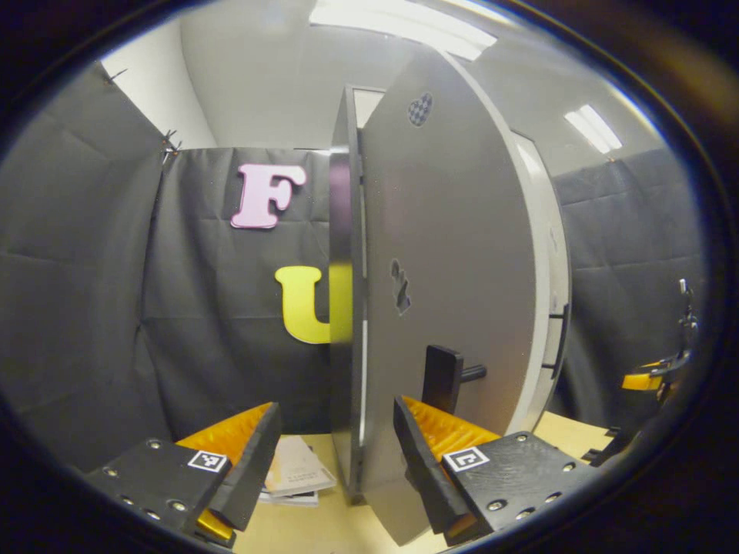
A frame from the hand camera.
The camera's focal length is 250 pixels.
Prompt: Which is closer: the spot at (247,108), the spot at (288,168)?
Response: The spot at (288,168)

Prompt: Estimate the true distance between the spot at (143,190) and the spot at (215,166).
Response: 33.5 cm

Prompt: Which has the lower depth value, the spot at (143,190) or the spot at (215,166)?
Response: The spot at (143,190)

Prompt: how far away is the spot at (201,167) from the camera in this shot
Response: 76.4 cm

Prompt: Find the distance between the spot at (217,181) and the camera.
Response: 79.1 cm

